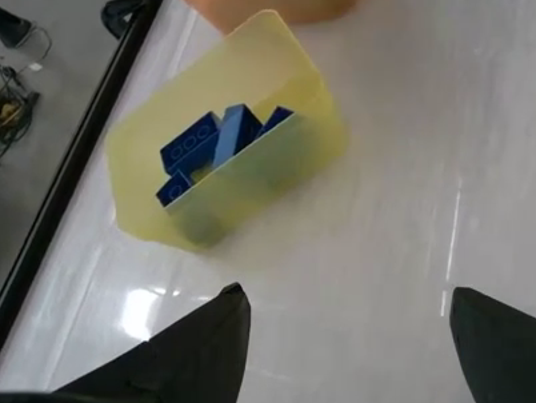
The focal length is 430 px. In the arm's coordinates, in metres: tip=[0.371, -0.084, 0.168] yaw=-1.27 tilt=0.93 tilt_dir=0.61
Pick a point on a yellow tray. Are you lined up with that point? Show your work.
Yellow tray: pixel (258, 71)
Where the gripper would land, going straight down: (442, 396)
Error right in the picture ≈ -0.118 m
Error up in the picture ≈ 0.275 m
Picture right, in the arm's axes = (cos(yaw), sin(yaw)) = (cos(-1.27), sin(-1.27)) = (0.296, -0.955)
Picture up, in the arm's axes = (-sin(yaw), cos(yaw)) = (0.955, 0.296)
Move = error right · picture right + error up · picture up = -0.118 · (0.296, -0.955) + 0.275 · (0.955, 0.296) = (0.228, 0.194) m
Goal = tip + move = (0.371, -0.084) + (0.228, 0.194) = (0.599, 0.110) m
Length of the move = √(0.228² + 0.194²) = 0.299 m
Lined up (within 0.02 m)? 0.299 ≥ 0.02, so no
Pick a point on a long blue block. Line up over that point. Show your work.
Long blue block: pixel (200, 131)
Where the gripper would land, going straight down: (442, 396)
Error right in the picture ≈ -0.177 m
Error up in the picture ≈ 0.231 m
Picture right, in the arm's axes = (cos(yaw), sin(yaw)) = (cos(-1.27), sin(-1.27)) = (0.296, -0.955)
Picture up, in the arm's axes = (-sin(yaw), cos(yaw)) = (0.955, 0.296)
Move = error right · picture right + error up · picture up = -0.177 · (0.296, -0.955) + 0.231 · (0.955, 0.296) = (0.168, 0.237) m
Goal = tip + move = (0.371, -0.084) + (0.168, 0.237) = (0.539, 0.153) m
Length of the move = √(0.168² + 0.237²) = 0.291 m
Lined up before the move (within 0.02 m)? 0.291 ≥ 0.02, so no
